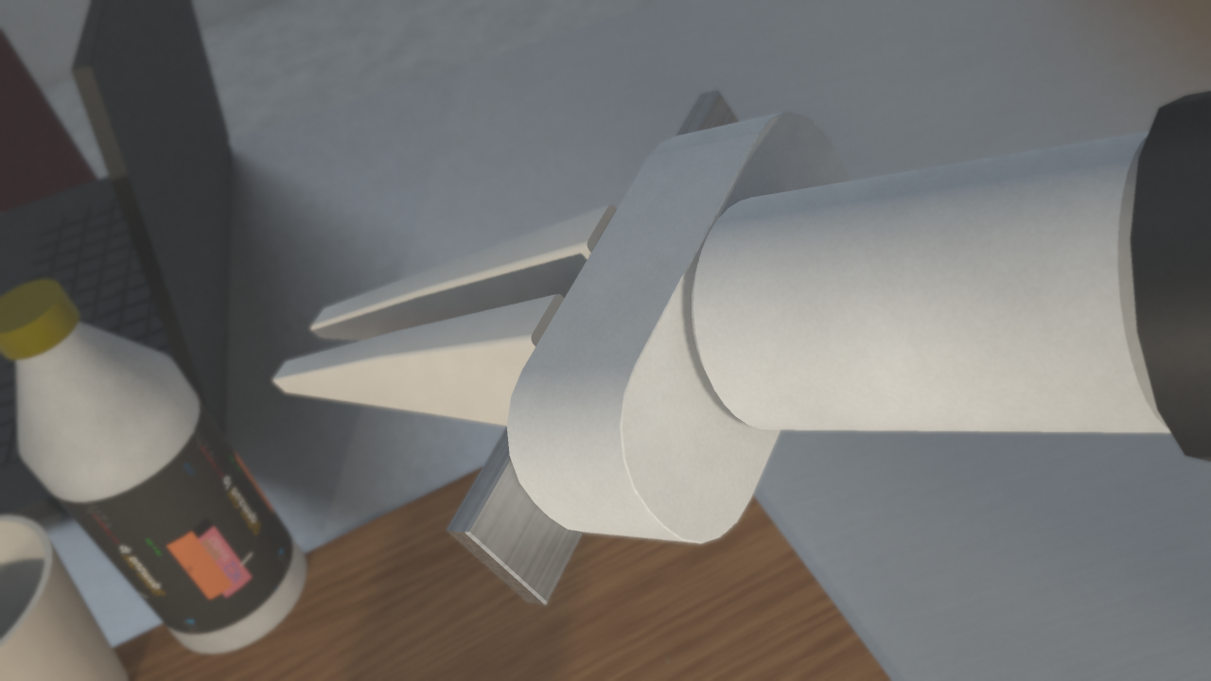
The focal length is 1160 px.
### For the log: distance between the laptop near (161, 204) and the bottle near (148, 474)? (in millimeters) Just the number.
176

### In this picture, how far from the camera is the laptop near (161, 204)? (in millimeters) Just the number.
568

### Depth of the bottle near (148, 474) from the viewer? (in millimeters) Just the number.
444

